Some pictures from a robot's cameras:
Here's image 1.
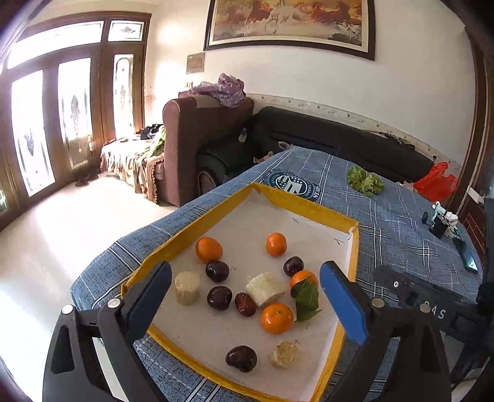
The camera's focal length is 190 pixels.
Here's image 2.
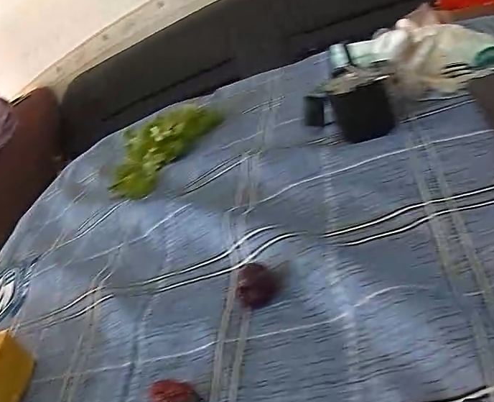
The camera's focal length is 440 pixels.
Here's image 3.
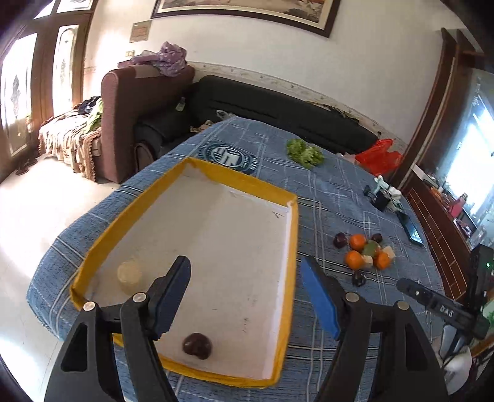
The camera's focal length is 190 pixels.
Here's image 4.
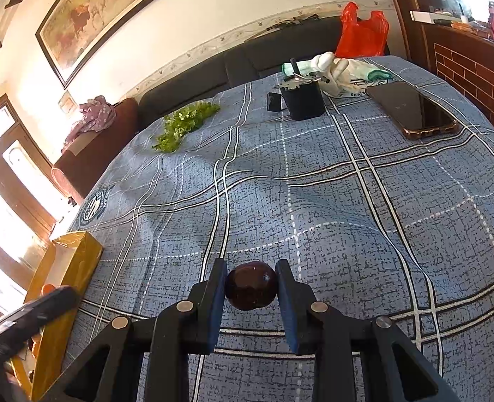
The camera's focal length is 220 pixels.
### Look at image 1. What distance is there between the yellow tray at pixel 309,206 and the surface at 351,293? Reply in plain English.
29.2 cm or so.

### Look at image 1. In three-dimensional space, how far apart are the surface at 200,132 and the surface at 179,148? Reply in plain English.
Approximately 21.1 cm.

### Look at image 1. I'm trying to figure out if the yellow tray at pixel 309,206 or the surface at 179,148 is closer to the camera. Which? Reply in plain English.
That's the yellow tray at pixel 309,206.

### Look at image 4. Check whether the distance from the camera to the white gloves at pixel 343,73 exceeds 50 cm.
No.

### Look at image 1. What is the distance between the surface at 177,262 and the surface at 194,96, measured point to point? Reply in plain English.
Just about 134.5 cm.

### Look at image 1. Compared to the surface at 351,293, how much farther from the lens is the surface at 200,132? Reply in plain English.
The surface at 200,132 is 126.2 cm farther back.

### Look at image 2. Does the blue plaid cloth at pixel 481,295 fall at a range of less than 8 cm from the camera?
No.

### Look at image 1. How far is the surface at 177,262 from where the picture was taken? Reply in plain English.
The camera is 24.3 cm from the surface at 177,262.

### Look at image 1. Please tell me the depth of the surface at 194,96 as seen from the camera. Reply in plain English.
Estimated at 119.8 cm.

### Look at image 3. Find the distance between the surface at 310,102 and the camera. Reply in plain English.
It's 146.5 cm away.

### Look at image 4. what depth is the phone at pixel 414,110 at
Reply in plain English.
The depth is 18.6 cm.

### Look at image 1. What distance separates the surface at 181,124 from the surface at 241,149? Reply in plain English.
Close to 52.6 cm.

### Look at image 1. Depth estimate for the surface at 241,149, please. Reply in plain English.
Maybe 148.2 cm.

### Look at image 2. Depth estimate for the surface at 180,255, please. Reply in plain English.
Maybe 37.6 cm.

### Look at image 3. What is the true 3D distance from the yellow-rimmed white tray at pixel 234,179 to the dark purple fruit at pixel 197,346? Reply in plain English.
About 28.6 cm.

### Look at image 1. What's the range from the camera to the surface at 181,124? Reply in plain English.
Somewhere near 116.5 cm.

